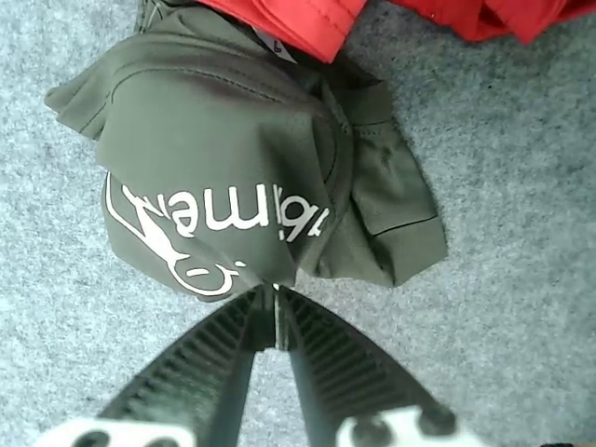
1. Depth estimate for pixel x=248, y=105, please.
13.1 cm.
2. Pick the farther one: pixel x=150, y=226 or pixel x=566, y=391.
Pixel x=566, y=391.
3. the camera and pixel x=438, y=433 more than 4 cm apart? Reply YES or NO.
YES.
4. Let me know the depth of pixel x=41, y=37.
21.1 cm.
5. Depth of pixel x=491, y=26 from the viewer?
17.7 cm.
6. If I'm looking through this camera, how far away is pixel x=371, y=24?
19.1 cm.
